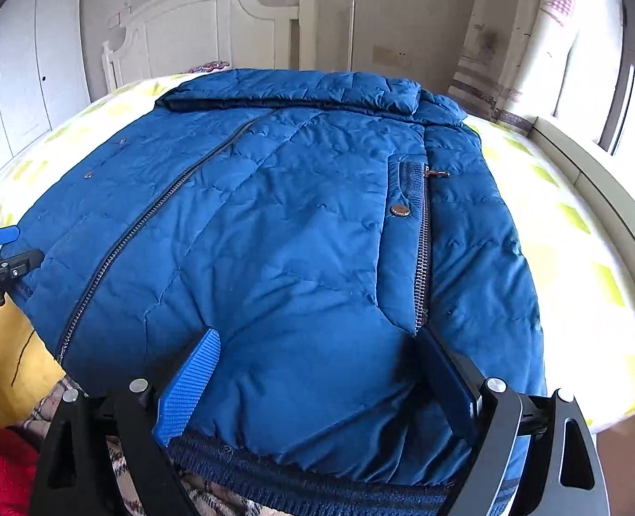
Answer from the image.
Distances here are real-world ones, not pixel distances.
The Euclidean distance from the point at <459, 141> to the point at <419, 177> measures 0.125 m.
The point at <459, 141> sits 0.269 m from the camera.
In the depth comparison of the point at <346, 104> and the point at <396, 226>, the closer one is the point at <396, 226>.
The distance from the camera to the point at <419, 177> is 0.209 m.
The distance from the camera to the point at <407, 464> comes out to 0.076 m.
The Euclidean distance from the point at <243, 199> to the point at <220, 469> measures 0.157 m.
Seen from the camera, the point at <243, 199> lies at a depth of 0.177 m.
The estimated depth of the point at <220, 469> from the camera is 0.072 m.
